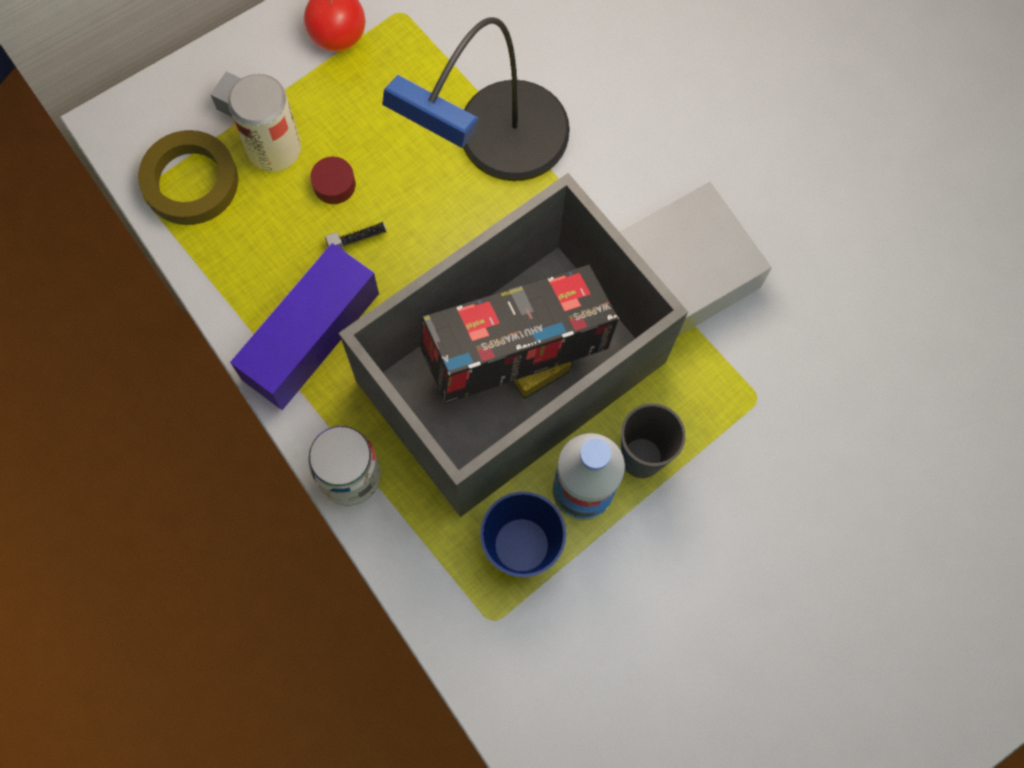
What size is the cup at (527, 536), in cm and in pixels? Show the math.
Actual size ~ 9.1 cm
Edge pixels: (485, 515), (561, 553)
Apparent size = sqrt((561 - 485)**2 + (553 - 515)**2) = 85 px
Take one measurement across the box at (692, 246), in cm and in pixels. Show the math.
Actual size ~ 13.6 cm
Edge pixels: (669, 204), (727, 306)
Apparent size = sqrt((727 - 669)**2 + (306 - 204)**2) = 117 px
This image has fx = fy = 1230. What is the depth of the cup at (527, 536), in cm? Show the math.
Distance from the camera = focal length * actual size / apparent size = 1230 * 9.1 / 85 = 131.7 cm
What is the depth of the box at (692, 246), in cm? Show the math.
Distance from the camera = focal length * actual size / apparent size = 1230 * 13.6 / 117 = 143.0 cm
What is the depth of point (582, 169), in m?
1.509
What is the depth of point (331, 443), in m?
1.303
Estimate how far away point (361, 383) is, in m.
1.382
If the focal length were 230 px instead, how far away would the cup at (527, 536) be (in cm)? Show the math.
Distance from the camera = focal length * actual size / apparent size = 230 * 9.1 / 85 = 24.6 cm
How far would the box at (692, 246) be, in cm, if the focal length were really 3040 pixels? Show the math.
Distance from the camera = focal length * actual size / apparent size = 3040 * 13.6 / 117 = 353.4 cm
